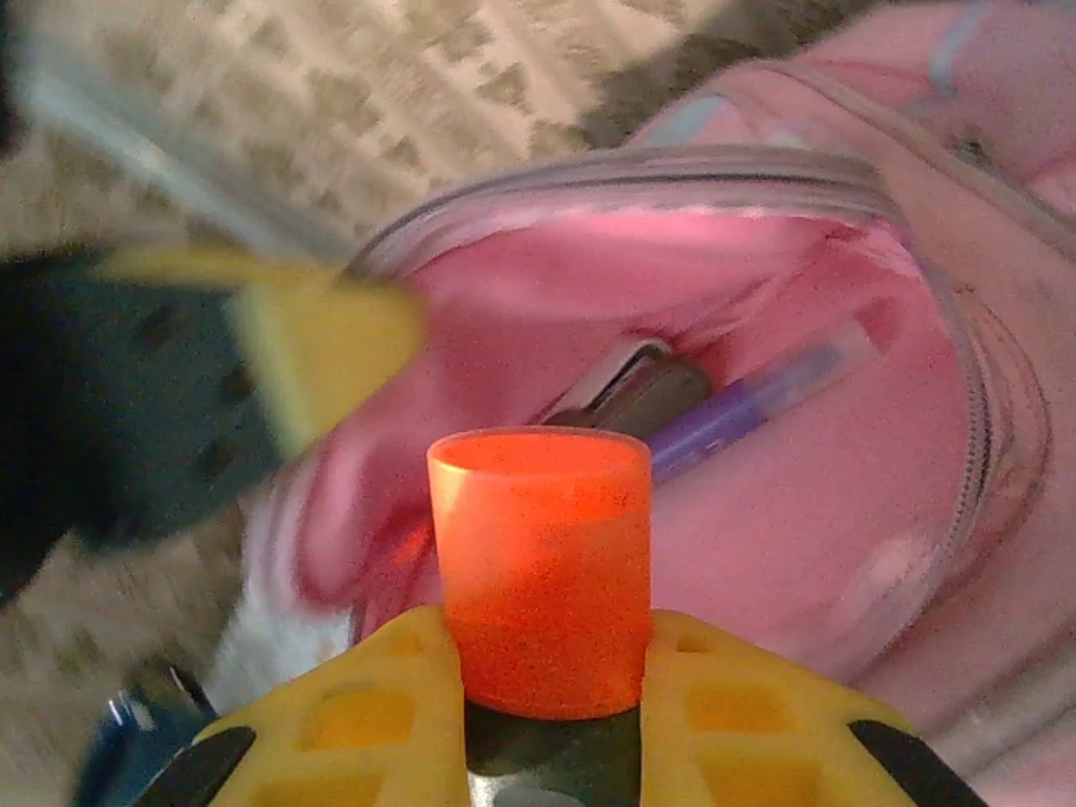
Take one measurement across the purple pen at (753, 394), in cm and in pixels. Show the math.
True span: about 1.6 cm
Endpoints: (744, 379), (768, 420)
Span in the image = sqrt((768 - 744)^2 + (420 - 379)^2) = 48 px
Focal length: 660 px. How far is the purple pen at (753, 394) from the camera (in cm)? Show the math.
Distance from the camera = focal length * true span / span in the image = 660 * 1.6 / 48 = 22.0 cm
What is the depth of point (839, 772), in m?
0.055
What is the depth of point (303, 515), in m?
0.163
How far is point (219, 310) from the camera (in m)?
0.123
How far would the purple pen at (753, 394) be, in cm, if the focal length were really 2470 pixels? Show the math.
Distance from the camera = focal length * true span / span in the image = 2470 * 1.6 / 48 = 82.3 cm
